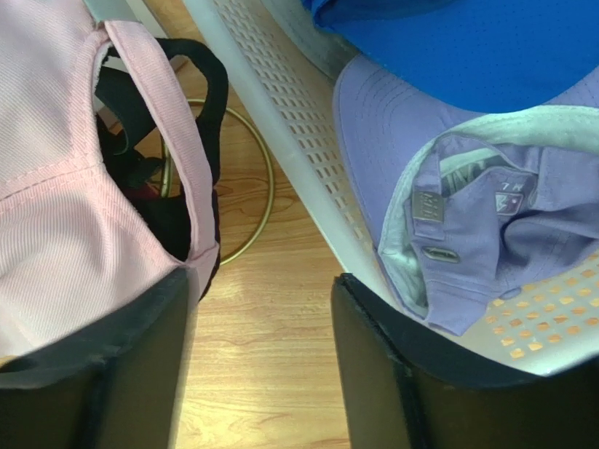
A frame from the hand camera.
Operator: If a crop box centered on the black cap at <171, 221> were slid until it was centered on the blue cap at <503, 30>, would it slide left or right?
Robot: Right
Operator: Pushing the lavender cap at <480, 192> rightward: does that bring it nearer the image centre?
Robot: No
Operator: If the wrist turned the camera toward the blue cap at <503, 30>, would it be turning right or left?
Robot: Right
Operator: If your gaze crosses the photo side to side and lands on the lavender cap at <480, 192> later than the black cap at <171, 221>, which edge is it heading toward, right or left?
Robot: Right
